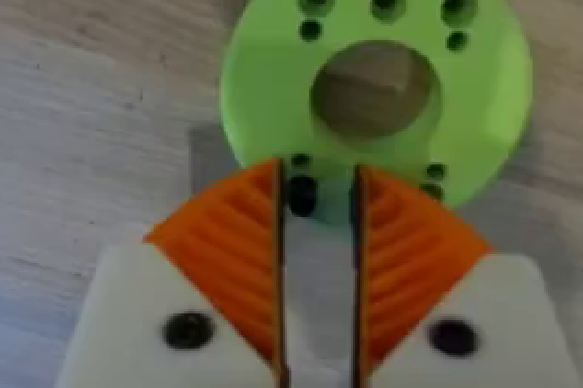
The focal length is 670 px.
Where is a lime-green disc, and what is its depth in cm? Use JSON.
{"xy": [486, 74], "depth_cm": 18.7}
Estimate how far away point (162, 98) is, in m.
0.210
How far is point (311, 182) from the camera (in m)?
0.210
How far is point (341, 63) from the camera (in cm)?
20.3
